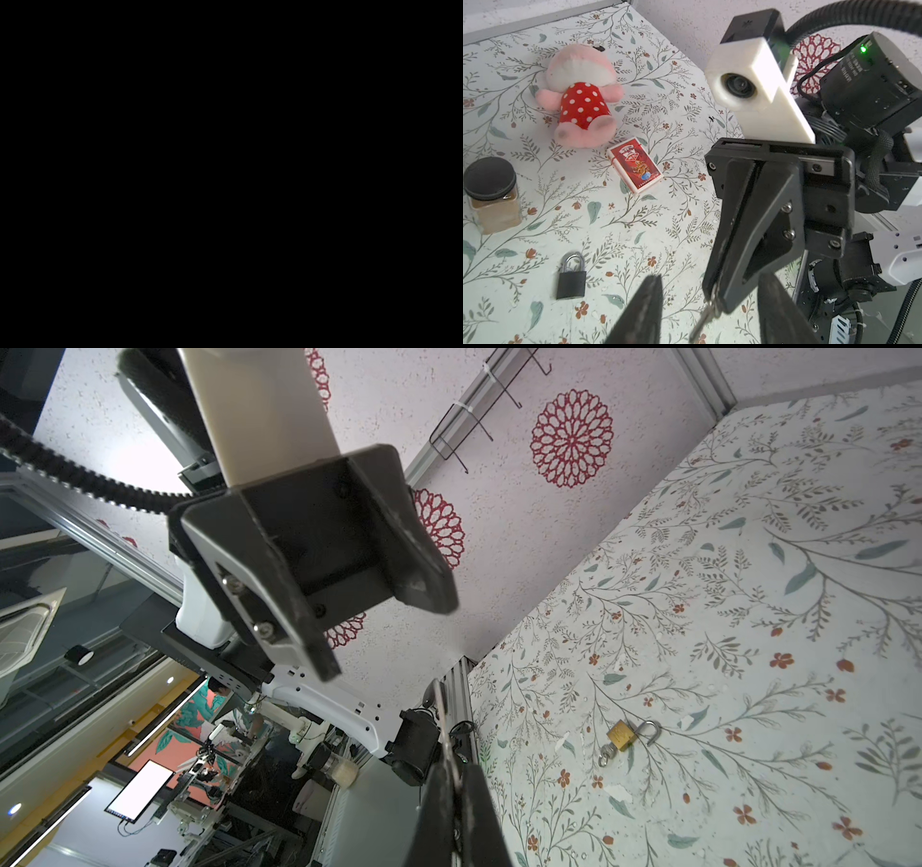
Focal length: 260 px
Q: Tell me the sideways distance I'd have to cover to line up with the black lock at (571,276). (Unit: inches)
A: left by 6.9 inches
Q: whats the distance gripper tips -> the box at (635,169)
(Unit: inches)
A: 14.9 inches
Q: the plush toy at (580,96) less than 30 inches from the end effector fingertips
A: yes
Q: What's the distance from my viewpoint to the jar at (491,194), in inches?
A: 10.6 inches
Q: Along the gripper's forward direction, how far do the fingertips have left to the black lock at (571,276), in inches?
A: 6.7 inches
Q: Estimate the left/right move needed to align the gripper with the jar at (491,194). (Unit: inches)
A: left by 8.7 inches
